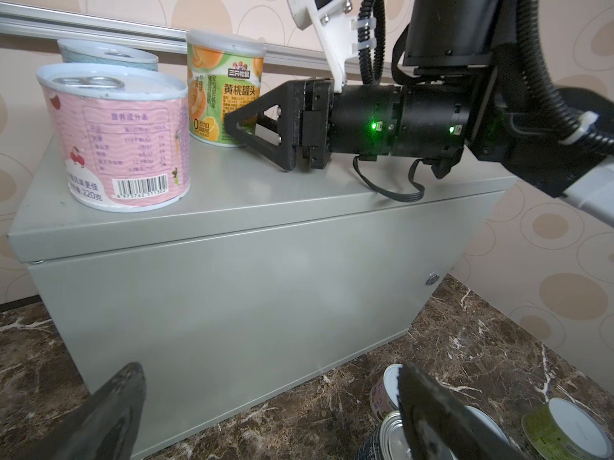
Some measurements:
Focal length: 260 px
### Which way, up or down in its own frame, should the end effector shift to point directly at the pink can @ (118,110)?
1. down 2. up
2. up

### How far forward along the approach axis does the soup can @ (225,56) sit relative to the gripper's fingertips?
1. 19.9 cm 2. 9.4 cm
1. 19.9 cm

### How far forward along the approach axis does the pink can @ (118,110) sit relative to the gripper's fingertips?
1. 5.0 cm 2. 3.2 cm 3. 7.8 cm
3. 7.8 cm

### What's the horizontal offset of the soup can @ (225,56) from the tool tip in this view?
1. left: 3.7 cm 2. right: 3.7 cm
1. left: 3.7 cm

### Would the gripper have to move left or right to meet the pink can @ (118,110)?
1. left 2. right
1. left

